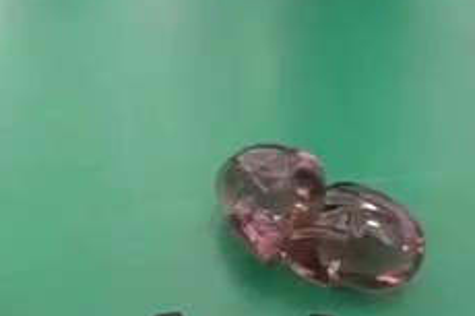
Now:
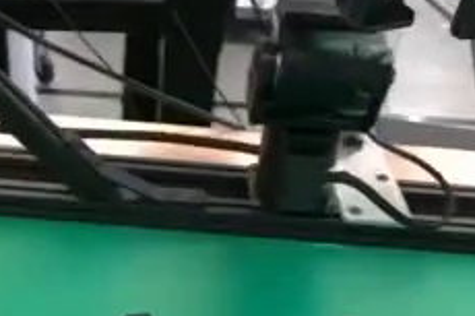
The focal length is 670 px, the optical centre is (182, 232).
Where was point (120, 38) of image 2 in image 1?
out of view
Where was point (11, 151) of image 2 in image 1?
out of view
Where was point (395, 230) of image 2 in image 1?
out of view
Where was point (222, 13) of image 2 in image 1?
out of view
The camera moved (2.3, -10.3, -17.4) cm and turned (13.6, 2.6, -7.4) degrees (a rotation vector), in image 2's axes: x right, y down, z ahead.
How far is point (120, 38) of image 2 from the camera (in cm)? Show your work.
Match in image 1: out of view, so can't triangulate
Depth ≈ 82.3 cm
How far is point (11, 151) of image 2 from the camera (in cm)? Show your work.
Match in image 1: out of view, so can't triangulate
Depth ≈ 50.7 cm
